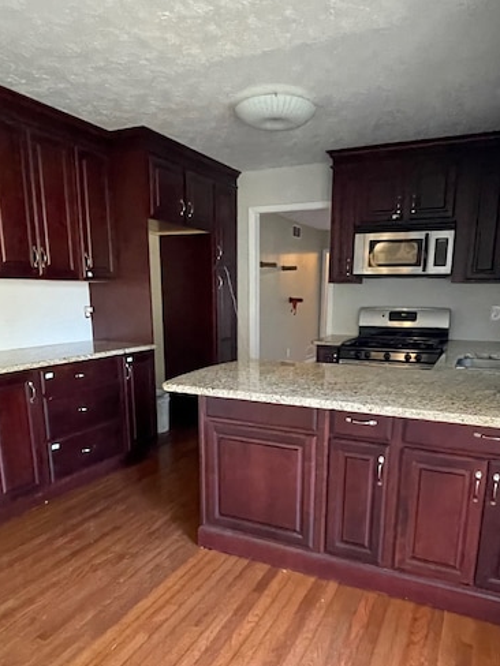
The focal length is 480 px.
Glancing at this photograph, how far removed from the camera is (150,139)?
386cm

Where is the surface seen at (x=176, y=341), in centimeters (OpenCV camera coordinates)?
(-72, 14, 495)

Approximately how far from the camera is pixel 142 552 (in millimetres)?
2454

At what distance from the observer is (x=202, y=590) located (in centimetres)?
210

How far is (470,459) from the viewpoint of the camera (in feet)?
6.06

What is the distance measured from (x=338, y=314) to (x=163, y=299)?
1756 mm

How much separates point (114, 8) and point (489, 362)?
114 inches

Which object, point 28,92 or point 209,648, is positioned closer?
point 209,648

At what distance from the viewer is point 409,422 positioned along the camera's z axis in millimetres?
1958

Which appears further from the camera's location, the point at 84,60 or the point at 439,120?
the point at 439,120

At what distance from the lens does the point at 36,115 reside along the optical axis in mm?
3401

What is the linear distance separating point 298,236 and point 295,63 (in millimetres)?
4336

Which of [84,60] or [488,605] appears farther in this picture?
[84,60]

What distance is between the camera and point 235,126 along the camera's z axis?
366 cm

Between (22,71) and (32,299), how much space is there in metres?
1.48

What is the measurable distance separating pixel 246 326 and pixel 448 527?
3.39 metres

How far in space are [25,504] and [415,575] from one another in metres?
2.36

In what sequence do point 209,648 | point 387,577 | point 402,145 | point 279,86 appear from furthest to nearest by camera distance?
1. point 402,145
2. point 279,86
3. point 387,577
4. point 209,648

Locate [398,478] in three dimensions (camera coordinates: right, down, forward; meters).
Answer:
(0.65, 0.64, 1.99)

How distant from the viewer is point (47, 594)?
211 cm

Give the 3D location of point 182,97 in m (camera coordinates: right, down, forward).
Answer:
(-0.39, -1.36, 3.17)

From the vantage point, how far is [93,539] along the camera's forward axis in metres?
2.60

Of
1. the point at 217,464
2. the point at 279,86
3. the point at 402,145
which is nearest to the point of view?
the point at 217,464
